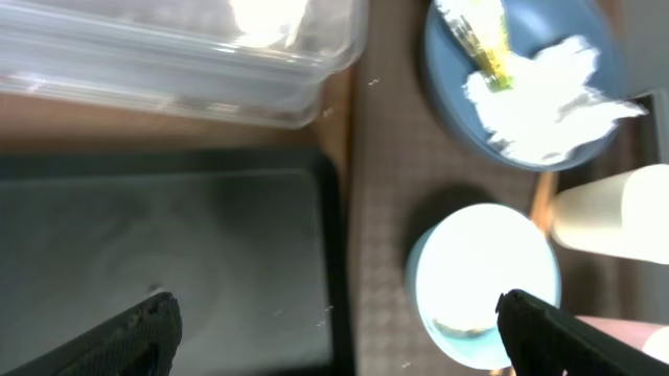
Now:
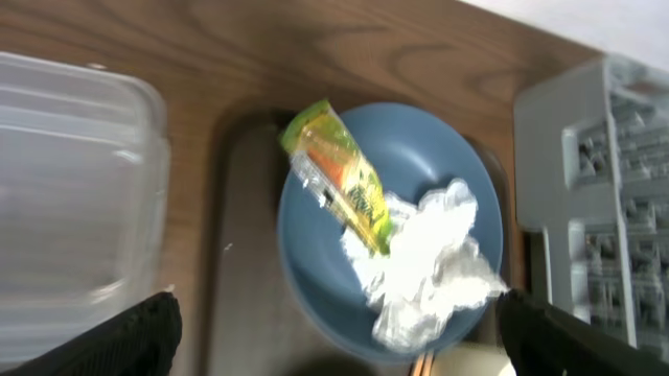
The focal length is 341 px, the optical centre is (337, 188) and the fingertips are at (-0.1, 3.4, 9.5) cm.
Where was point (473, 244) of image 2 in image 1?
[590, 94]
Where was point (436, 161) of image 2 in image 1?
[553, 22]
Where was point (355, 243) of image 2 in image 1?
[479, 83]
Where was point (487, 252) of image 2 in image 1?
[610, 95]
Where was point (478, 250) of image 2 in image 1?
[598, 96]
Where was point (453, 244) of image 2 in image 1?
[570, 92]
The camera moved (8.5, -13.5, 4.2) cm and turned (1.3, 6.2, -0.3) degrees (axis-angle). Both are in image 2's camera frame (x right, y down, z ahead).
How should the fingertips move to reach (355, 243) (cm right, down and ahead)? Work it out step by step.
In image 1: (479, 83)
Lens distortion: small
Corrected for the turn = (479, 83) rotated by (-1.3, -6.2, 0.3) degrees = (437, 96)
Shift in y = 96 - 243 = -147 px
Pixels from centre = 96 - 188 = -92 px
Depth = (focal length * move down - pixels from centre * move ahead) / shift = (341 * (-13.5) - (-92) * 4.2) / (-147) = (-4603.5 - (-386.4)) / (-147) = -4217.1 / (-147) = 28.7 cm
Right of the camera = (x - centre x) * depth / focal length = (355 - 337) * 28.7 / 341 = 1.5 cm
Down from the camera = (y - centre y) * depth / focal length = (243 - 188) * 28.7 / 341 = 4.6 cm
Offset = (right, down, depth) - fingertips = (1.5, 4.6, 28.7) - (-0.1, 3.4, 9.5) = (1.6, 1.2, 19.2) cm
Between the fingers? no
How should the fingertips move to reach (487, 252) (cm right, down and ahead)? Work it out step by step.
In image 1: (610, 95)
Lens distortion: small
Corrected for the turn = (610, 95) rotated by (-1.3, -6.2, 0.3) degrees = (553, 111)
Shift in y = 111 - 252 = -141 px
Pixels from centre = 111 - 188 = -77 px
Depth = (focal length * move down - pixels from centre * move ahead) / shift = (341 * (-13.5) - (-77) * 4.2) / (-141) = (-4603.5 - (-323.4)) / (-141) = -4280.1 / (-141) = 30.4 cm
Right of the camera = (x - centre x) * depth / focal length = (487 - 337) * 30.4 / 341 = 13.4 cm
Down from the camera = (y - centre y) * depth / focal length = (252 - 188) * 30.4 / 341 = 5.7 cm
Offset = (right, down, depth) - fingertips = (13.4, 5.7, 30.4) - (-0.1, 3.4, 9.5) = (13.5, 2.3, 20.9) cm
Between the fingers? no
